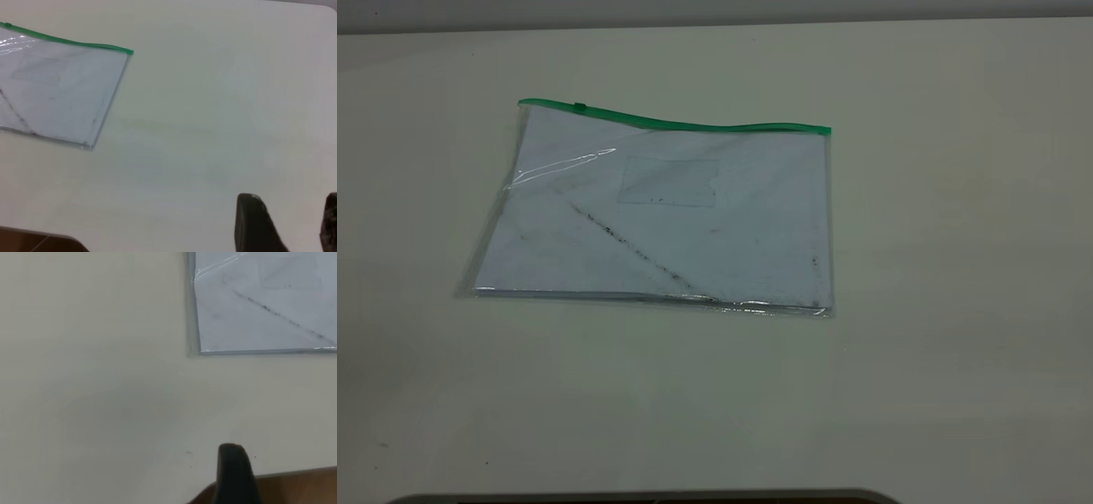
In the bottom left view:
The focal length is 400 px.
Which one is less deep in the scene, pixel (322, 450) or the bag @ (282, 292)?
Pixel (322, 450).
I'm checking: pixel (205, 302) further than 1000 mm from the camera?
No.
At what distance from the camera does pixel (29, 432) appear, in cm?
46.5 cm.
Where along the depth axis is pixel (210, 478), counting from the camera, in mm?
460 mm.
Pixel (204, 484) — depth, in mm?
457 mm.
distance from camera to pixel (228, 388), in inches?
20.3 in.
